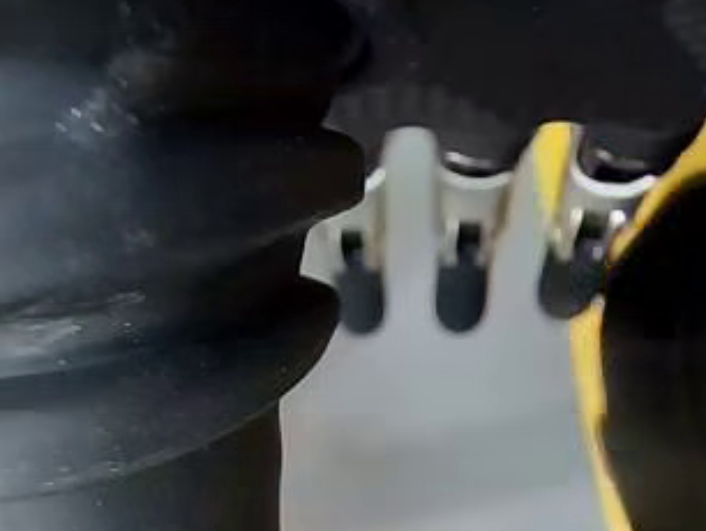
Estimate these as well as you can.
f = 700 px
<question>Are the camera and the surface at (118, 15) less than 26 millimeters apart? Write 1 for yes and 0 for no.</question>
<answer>0</answer>
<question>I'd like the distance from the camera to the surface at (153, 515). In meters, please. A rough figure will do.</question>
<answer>0.06 meters.</answer>
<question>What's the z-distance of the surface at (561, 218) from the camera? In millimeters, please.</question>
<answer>139 millimeters.</answer>
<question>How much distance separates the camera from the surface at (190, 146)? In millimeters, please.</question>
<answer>53 millimeters.</answer>
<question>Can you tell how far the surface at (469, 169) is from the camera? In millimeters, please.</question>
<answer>136 millimeters.</answer>
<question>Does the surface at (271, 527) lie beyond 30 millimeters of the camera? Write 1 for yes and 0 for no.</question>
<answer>1</answer>
